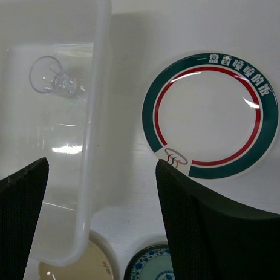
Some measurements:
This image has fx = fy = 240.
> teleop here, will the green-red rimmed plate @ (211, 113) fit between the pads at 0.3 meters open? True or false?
true
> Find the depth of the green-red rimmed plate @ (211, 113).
About 376 millimeters from the camera.
